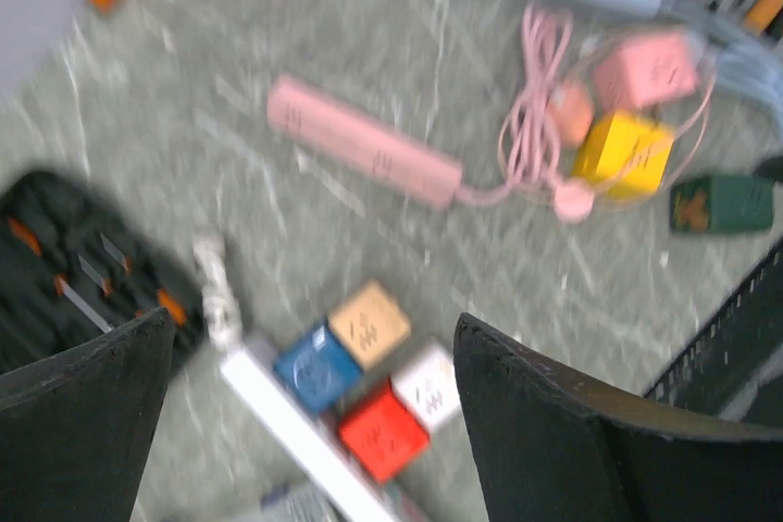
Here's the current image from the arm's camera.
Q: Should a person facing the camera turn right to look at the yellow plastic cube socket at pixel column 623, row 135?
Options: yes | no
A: no
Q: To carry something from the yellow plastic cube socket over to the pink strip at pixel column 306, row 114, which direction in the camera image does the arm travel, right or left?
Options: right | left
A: left
